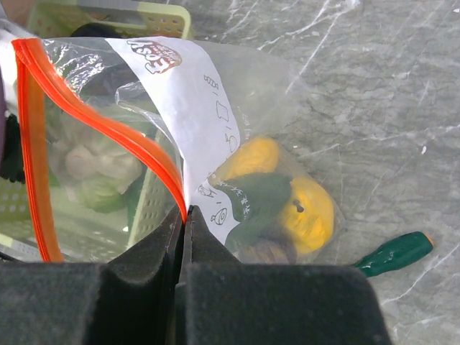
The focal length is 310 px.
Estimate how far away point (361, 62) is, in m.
0.35
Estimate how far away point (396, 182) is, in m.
0.33
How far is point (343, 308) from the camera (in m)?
0.03
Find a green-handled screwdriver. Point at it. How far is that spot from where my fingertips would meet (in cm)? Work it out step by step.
Where the fingertips would meet: at (186, 210), depth: about 14.9 cm
Green-handled screwdriver: at (402, 251), depth: about 30.1 cm
Forward = object depth - fingertip depth = 30.1 - 14.9 = 15.2 cm
Right of the fingertips: about 20.5 cm
Down from the fingertips: about 5.9 cm
Total distance = sqrt(forward^2 + right^2 + down^2) = sqrt(15.2^2 + 20.5^2 + 5.9^2) = 26.2 cm
